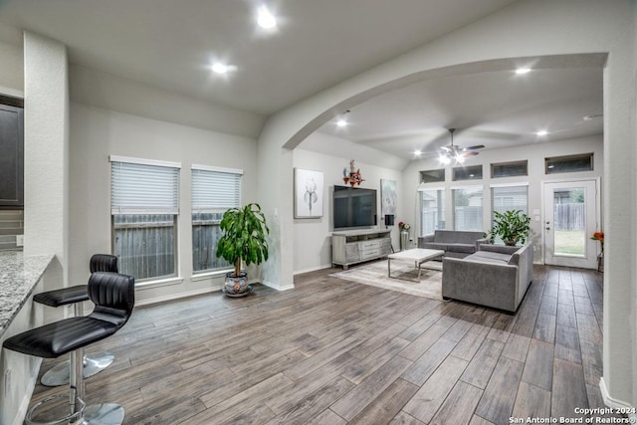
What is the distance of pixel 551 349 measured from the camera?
95.0 inches

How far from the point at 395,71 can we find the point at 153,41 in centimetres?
244

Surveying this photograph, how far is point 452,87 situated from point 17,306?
4.34 metres

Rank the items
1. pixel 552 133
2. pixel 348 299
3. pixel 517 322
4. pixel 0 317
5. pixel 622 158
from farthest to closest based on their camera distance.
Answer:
pixel 552 133 → pixel 348 299 → pixel 517 322 → pixel 622 158 → pixel 0 317

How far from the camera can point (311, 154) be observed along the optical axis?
568 cm

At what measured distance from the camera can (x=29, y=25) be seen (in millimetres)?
2277

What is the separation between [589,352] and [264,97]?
4627mm

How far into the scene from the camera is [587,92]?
141 inches

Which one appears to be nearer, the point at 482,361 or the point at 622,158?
the point at 622,158

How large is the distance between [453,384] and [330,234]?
14.1 ft

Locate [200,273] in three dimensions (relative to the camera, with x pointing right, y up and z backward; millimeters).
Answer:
(-1926, -992, -4199)

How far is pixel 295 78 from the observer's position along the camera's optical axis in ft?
10.5

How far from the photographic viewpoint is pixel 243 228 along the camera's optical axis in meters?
4.03

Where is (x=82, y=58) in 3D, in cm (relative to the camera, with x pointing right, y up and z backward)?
(-253, 165, -275)

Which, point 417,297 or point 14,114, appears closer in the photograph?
point 14,114

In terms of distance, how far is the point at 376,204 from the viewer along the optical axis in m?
7.43

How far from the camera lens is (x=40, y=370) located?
216 centimetres

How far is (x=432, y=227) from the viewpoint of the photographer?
316 inches

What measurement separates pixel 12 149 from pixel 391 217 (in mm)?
6909

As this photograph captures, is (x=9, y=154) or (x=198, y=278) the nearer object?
(x=9, y=154)

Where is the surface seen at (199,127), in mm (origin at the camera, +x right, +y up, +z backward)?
(-1908, 1357, -4125)

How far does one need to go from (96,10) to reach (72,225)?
238cm

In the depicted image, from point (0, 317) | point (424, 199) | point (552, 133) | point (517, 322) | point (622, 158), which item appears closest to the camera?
point (0, 317)
